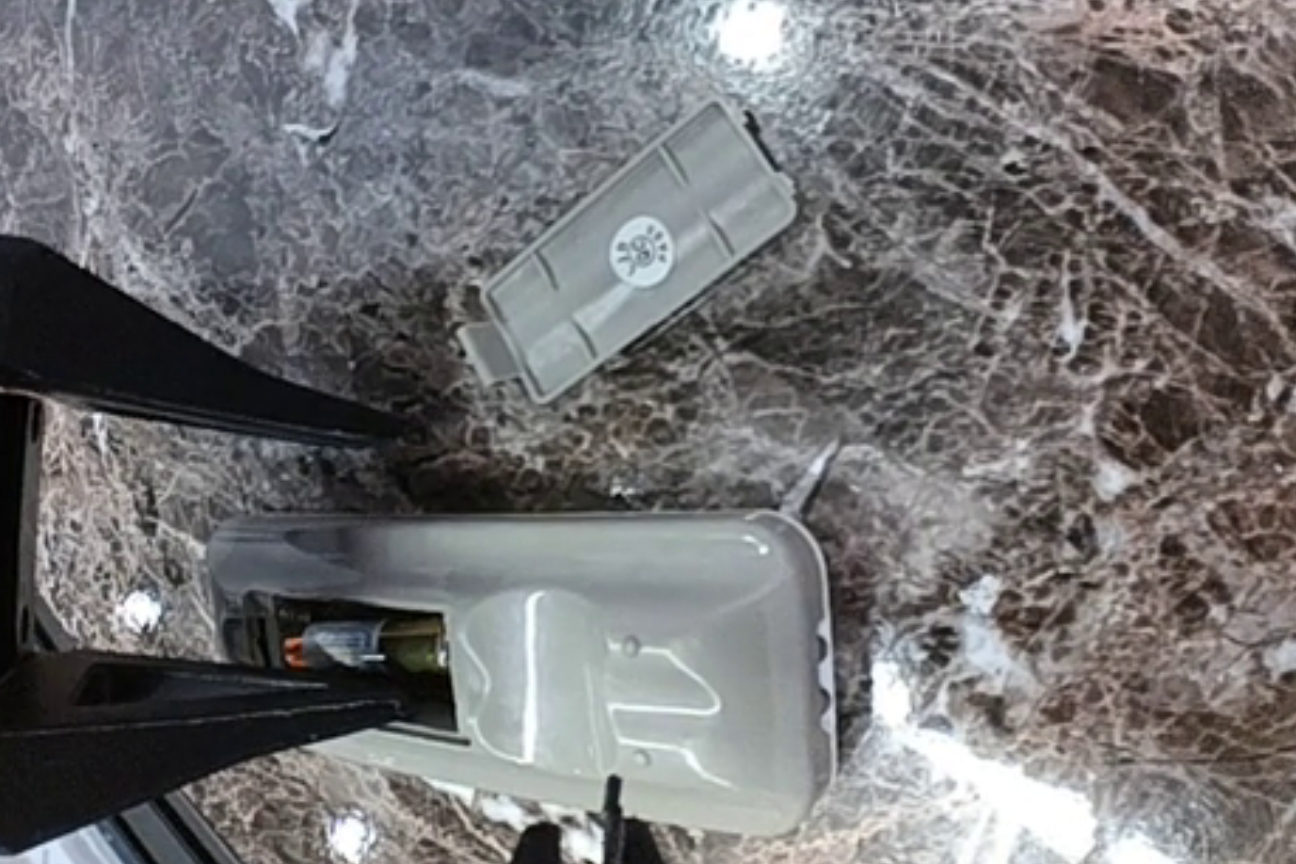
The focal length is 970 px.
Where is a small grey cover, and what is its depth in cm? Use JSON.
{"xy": [698, 199], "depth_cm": 14.6}
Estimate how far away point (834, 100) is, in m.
0.136
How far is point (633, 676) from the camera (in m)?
0.133
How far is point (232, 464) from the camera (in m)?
0.213
